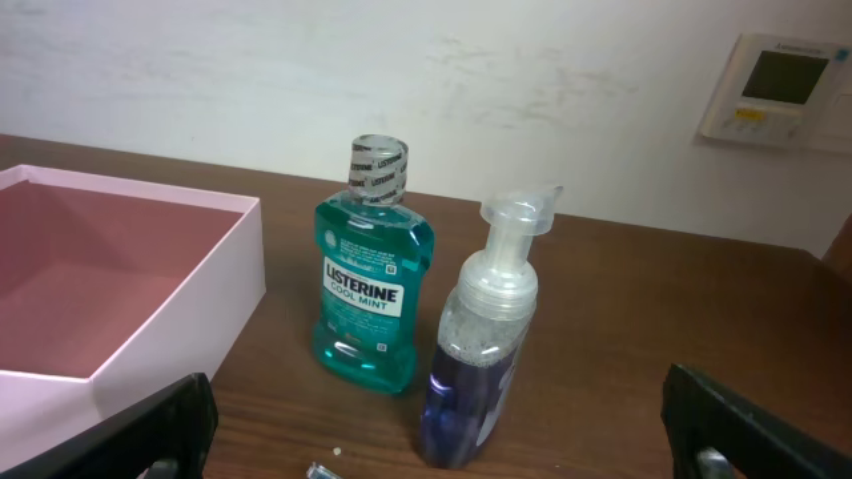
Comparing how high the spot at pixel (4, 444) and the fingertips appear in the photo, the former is lower.
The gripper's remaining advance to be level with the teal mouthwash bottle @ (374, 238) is 15.1 centimeters.
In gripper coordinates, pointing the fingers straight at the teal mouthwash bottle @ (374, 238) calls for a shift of 2.8 centimeters to the left and 3.1 centimeters down.
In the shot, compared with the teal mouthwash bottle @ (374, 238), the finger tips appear lower.
